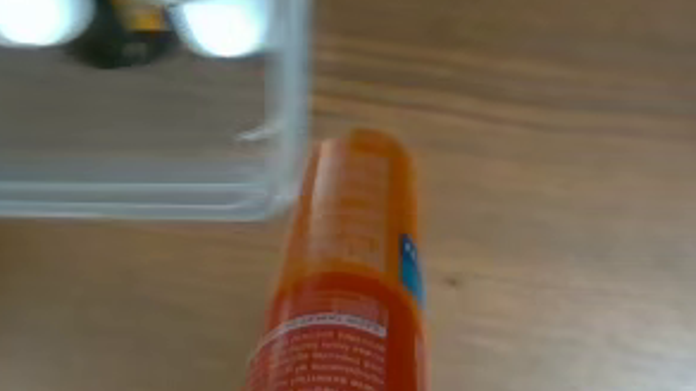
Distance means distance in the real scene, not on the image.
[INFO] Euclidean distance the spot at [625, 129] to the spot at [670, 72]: 2.9 centimetres
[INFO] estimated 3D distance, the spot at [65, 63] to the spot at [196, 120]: 7.1 centimetres
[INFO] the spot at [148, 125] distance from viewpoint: 36.9 centimetres
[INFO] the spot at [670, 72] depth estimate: 34.6 centimetres
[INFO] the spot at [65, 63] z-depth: 36.6 centimetres
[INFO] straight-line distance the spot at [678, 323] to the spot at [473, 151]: 12.1 centimetres
